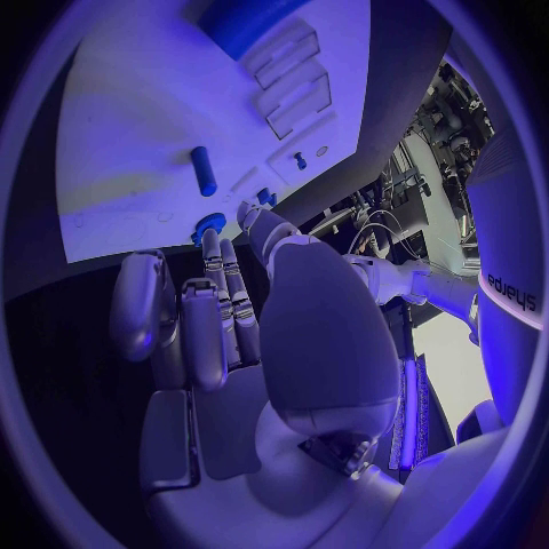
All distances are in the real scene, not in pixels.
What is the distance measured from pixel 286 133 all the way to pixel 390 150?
1.416 feet

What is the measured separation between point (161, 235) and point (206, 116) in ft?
0.61

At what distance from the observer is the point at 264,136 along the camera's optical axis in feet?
0.52

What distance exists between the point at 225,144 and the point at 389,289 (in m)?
0.45

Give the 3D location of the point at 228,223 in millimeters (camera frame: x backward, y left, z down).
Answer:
(-331, 94, -91)

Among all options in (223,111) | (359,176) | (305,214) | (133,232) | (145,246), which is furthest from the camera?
(305,214)

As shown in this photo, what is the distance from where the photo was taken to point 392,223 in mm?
1184

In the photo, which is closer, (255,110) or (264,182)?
(255,110)

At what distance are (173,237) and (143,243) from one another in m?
0.06

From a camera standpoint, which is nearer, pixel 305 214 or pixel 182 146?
pixel 182 146

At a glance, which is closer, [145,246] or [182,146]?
[182,146]

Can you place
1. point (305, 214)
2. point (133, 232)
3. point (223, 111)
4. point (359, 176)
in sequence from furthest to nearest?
1. point (305, 214)
2. point (359, 176)
3. point (133, 232)
4. point (223, 111)

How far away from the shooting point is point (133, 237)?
0.18m

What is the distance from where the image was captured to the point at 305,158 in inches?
8.97

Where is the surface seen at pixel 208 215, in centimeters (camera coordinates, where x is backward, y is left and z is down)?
(-25.9, 11.2, -8.6)

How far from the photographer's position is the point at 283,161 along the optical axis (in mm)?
211

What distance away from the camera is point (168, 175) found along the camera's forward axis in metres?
0.14

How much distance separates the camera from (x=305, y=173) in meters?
0.28

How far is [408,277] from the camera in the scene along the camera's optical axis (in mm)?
356

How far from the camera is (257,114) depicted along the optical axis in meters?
0.13

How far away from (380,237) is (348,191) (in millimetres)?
1055

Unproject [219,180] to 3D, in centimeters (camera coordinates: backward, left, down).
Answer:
(-19.1, 7.1, -10.5)

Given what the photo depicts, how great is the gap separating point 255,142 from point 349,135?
0.18 metres
